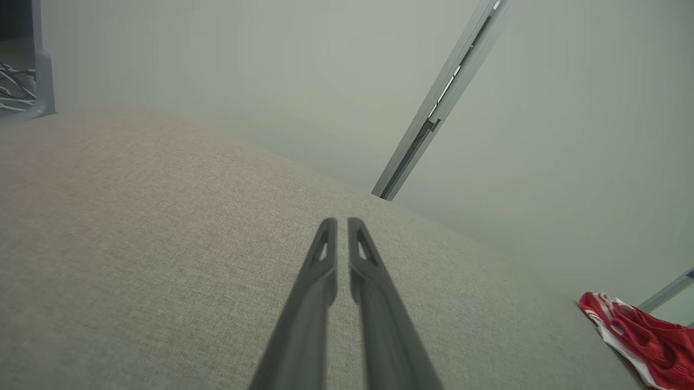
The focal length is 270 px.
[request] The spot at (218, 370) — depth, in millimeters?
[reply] 155 millimeters
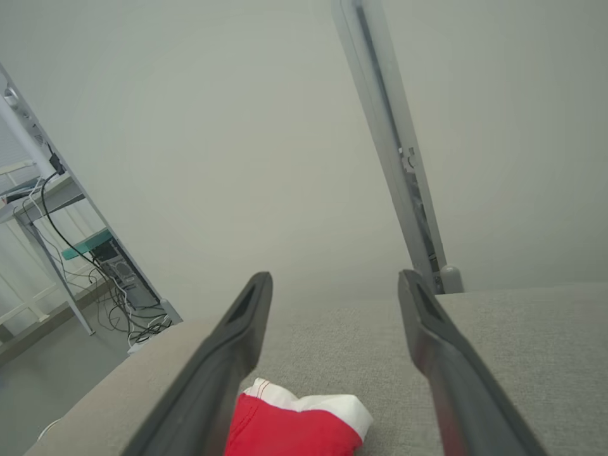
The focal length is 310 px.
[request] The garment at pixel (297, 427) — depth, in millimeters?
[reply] 225 millimeters
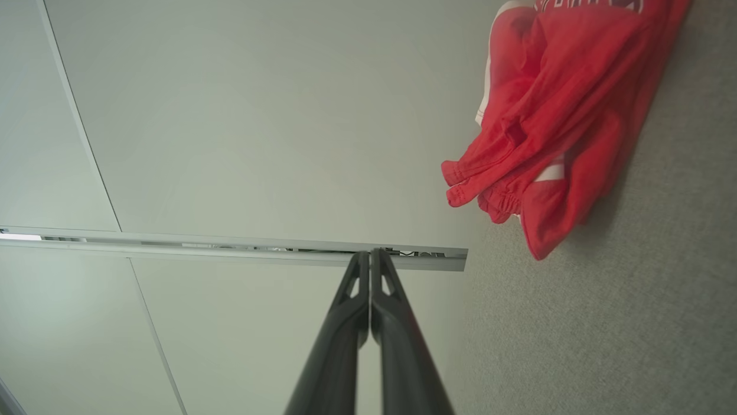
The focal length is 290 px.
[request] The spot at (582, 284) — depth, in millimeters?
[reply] 210 millimeters
